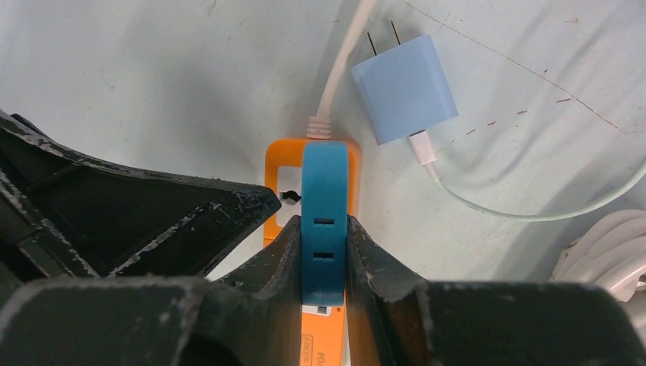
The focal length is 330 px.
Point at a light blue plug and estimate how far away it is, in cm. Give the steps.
Pixel: (400, 80)
Edges: (389, 49), (419, 130)
Size in the image = √((419 - 389)² + (130 - 49)²) = 86 px
Physical size ≈ 4.1 cm
Distance from the camera = focal length · physical size / size in the image = 330 · 4.1 / 86 = 15.7 cm
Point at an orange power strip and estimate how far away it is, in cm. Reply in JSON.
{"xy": [321, 328], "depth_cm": 18.6}
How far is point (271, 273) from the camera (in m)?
0.082
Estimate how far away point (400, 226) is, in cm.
19.8
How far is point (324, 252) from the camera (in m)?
0.114
